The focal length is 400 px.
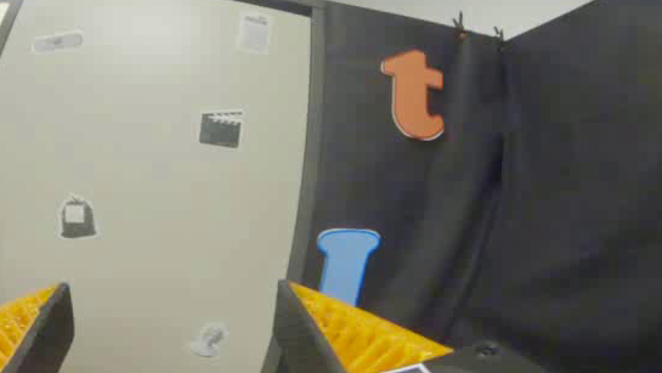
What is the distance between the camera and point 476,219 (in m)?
1.023

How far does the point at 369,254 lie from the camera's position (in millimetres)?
968

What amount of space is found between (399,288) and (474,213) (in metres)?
0.288

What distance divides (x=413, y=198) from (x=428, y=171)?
0.085m

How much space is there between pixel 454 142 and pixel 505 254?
0.363 meters

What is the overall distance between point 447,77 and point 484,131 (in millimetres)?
197

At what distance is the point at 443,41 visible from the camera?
1.068m

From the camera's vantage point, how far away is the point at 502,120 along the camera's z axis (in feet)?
3.480

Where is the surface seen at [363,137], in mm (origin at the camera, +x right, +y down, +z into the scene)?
(84, -132, 980)

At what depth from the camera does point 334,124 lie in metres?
0.968

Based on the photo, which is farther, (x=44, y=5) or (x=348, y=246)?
(x=348, y=246)

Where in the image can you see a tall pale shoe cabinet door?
[135, 222]

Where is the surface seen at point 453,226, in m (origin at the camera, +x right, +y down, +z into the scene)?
(0.325, 0.123, 1.000)

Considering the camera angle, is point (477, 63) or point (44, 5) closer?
point (44, 5)

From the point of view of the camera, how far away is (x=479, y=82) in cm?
106.2

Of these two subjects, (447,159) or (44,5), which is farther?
(447,159)

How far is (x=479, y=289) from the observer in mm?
1007

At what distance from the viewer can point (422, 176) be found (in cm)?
100.6
